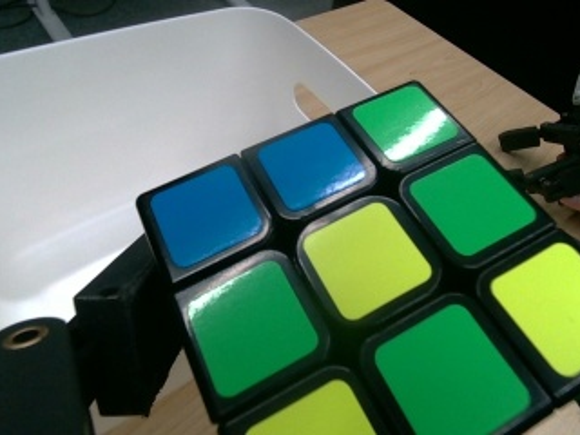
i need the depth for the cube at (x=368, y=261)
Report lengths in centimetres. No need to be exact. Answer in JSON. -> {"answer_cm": 6}
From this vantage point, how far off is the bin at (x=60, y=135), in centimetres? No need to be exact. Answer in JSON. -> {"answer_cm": 27}
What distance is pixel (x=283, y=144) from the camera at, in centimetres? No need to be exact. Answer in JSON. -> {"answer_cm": 7}
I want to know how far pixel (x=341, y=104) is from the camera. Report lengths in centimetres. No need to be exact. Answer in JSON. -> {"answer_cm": 27}
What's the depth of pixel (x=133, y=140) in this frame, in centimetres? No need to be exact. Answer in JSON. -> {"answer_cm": 31}
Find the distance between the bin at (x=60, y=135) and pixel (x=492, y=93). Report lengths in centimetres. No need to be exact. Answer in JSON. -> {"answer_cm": 50}
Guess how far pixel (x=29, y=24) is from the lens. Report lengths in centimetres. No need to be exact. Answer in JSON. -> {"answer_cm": 160}
